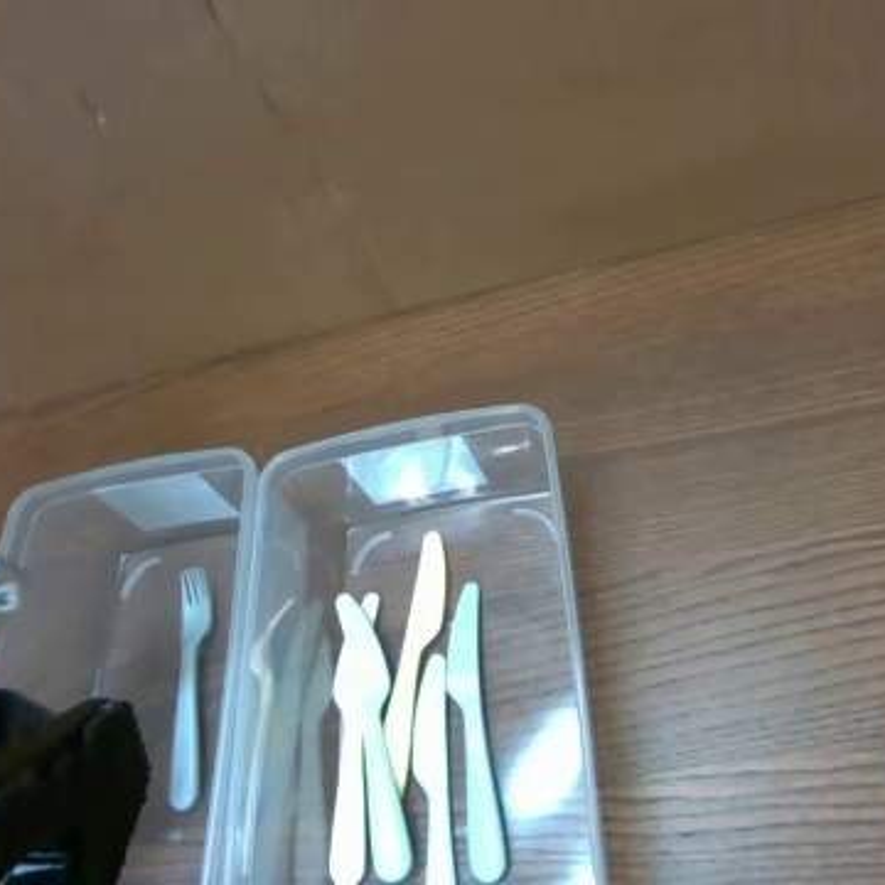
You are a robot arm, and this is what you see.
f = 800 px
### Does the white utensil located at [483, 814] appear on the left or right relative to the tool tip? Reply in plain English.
From the hand's current position, the white utensil located at [483, 814] is to the left.

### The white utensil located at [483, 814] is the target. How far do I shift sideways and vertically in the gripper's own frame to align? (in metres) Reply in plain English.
In the gripper's frame, pointing the fingers straight at the white utensil located at [483, 814] calls for a shift of 0.018 m left and 0.310 m down.

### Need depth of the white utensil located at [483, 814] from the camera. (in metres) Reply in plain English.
From the lens, the white utensil located at [483, 814] is about 0.451 m away.

